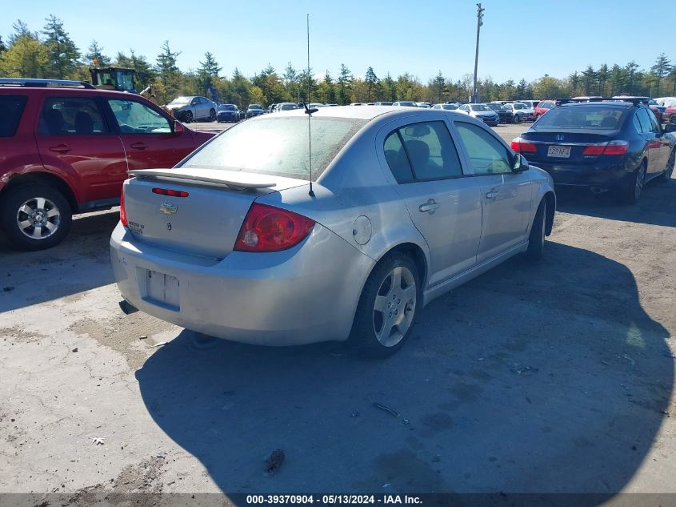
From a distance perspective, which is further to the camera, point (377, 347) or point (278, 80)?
point (278, 80)

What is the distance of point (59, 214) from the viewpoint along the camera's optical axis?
6.38 m

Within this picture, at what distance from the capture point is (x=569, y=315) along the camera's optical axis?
4488 mm

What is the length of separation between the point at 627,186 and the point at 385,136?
653 centimetres

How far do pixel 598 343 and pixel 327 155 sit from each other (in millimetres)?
2455

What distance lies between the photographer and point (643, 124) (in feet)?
30.6

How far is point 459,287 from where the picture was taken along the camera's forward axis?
5.13 m

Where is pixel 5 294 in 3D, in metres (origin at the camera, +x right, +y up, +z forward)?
(-3.09, -0.38, 4.95)

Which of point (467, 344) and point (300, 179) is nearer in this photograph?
point (300, 179)

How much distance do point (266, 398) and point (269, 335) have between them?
46cm

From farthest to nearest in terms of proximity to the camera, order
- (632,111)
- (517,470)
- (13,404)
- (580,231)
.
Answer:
(632,111) > (580,231) > (13,404) > (517,470)

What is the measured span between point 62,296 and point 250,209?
9.46 ft

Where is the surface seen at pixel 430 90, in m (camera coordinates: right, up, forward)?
(13.25, 23.51, 76.75)

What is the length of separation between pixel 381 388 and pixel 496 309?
1720 millimetres

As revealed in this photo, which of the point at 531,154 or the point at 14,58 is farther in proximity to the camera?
the point at 14,58

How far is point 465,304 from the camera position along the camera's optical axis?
4.72 meters

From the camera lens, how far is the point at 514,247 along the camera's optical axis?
526 centimetres

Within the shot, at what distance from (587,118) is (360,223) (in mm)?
7247

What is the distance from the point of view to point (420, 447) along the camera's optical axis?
2.78m

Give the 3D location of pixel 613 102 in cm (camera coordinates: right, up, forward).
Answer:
(482, 264, 934)

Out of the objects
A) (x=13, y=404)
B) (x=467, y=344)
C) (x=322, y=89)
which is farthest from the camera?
(x=322, y=89)

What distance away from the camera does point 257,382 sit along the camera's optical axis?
3.44 meters

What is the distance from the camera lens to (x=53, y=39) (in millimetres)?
62375
